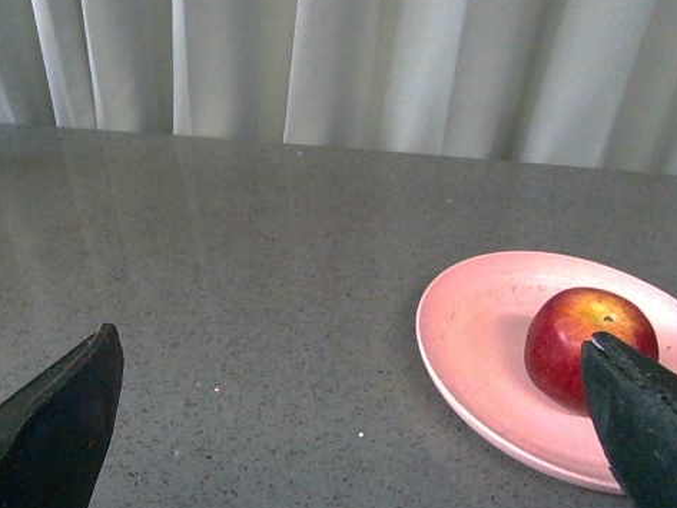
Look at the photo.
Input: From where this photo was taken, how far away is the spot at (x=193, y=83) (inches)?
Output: 27.5 in
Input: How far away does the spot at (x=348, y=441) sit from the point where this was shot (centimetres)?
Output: 37.4 cm
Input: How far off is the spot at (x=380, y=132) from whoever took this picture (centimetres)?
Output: 75.0 cm
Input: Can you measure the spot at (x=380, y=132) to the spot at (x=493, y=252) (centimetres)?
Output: 26.1 cm
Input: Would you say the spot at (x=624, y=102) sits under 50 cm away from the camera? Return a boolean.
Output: false
